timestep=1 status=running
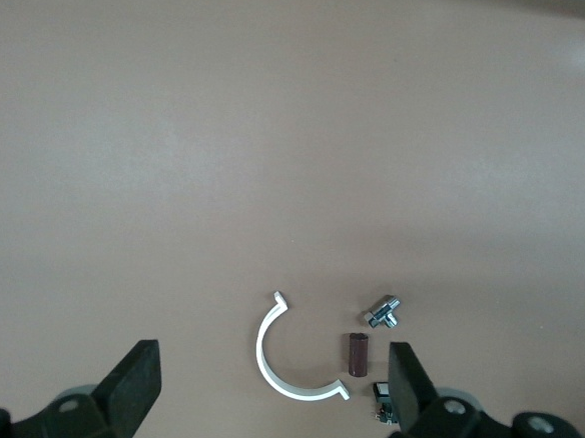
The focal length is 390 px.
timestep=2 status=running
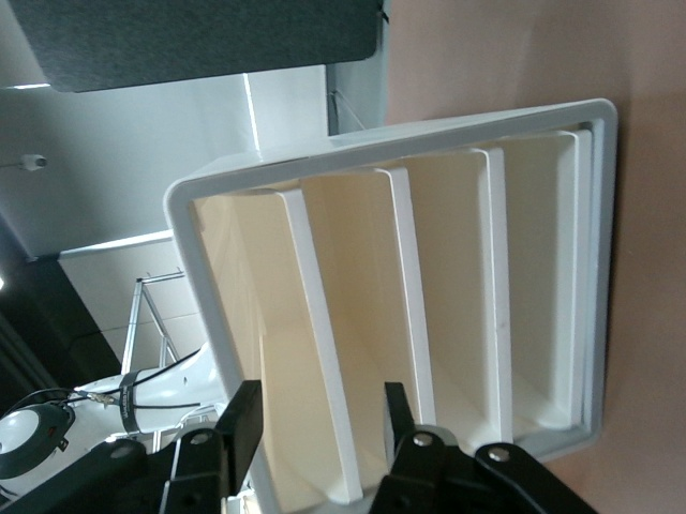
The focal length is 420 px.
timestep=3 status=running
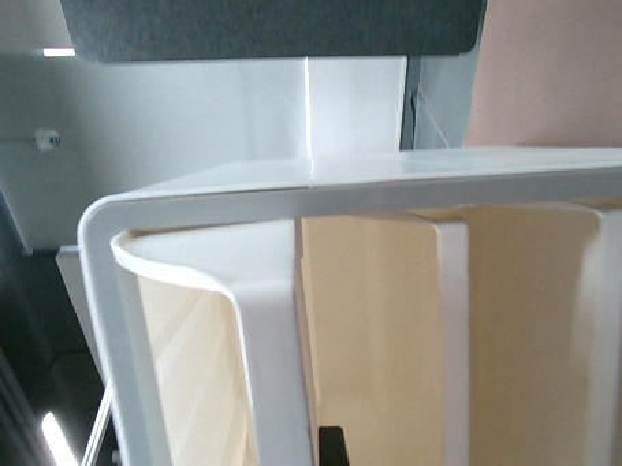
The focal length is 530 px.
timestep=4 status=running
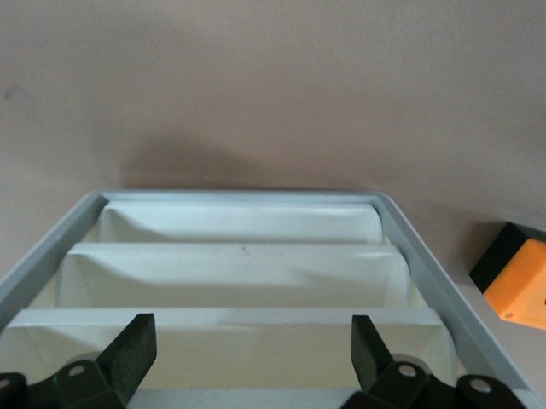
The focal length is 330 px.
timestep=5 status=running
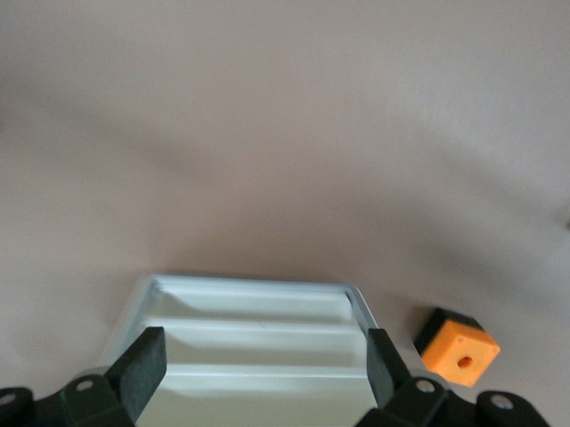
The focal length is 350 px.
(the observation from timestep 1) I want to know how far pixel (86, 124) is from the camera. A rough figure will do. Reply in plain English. About 59 cm from the camera.
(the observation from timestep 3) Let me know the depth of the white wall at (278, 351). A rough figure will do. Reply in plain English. It's about 12 cm away.
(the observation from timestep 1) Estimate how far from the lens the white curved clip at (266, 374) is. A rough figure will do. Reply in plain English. About 60 cm.
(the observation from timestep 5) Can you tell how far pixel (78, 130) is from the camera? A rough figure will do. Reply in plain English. 39 cm, roughly.
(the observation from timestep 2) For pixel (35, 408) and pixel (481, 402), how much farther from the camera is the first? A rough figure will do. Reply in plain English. by 25 cm
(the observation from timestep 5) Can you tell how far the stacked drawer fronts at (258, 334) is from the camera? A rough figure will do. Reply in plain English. Somewhere near 40 cm.
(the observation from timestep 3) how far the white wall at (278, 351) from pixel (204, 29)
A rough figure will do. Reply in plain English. Approximately 262 cm.
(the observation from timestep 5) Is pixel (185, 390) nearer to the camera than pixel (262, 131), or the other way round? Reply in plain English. That would be pixel (185, 390).
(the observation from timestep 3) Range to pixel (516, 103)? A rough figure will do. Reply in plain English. Roughly 51 cm from the viewpoint.
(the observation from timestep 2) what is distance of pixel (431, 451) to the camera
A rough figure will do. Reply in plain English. Pixel (431, 451) sits about 11 cm away.
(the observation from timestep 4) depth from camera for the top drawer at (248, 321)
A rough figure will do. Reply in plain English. I'd estimate 19 cm.
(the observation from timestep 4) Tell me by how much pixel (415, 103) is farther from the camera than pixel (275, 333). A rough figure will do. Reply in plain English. Roughly 9 cm.
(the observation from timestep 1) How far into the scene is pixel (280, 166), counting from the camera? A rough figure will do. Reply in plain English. Approximately 60 cm.
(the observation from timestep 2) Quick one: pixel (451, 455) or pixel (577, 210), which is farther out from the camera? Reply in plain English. It's pixel (577, 210).
